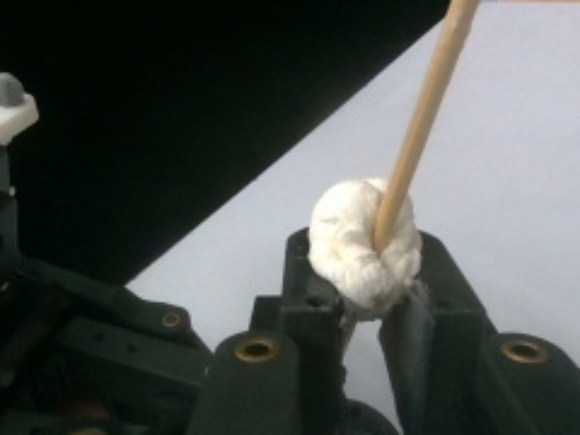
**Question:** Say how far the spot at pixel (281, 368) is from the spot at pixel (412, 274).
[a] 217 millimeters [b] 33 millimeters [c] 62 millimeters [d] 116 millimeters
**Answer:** b

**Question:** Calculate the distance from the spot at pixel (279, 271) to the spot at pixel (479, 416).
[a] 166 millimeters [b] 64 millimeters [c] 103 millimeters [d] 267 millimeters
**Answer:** d

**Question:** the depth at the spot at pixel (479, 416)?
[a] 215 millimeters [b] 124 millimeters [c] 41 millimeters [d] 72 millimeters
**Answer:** d

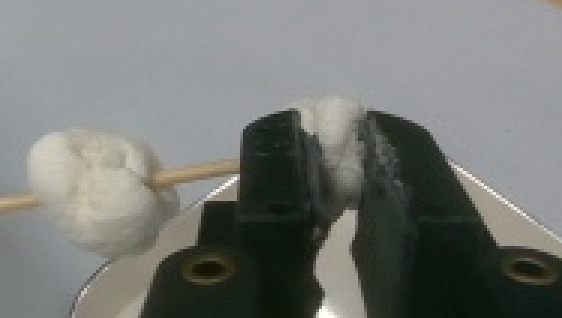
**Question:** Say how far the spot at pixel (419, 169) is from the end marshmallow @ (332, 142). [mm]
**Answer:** 18 millimeters

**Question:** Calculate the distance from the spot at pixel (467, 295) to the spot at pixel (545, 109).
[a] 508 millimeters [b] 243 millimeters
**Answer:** b

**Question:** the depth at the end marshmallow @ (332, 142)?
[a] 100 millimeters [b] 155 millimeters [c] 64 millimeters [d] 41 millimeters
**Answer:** a

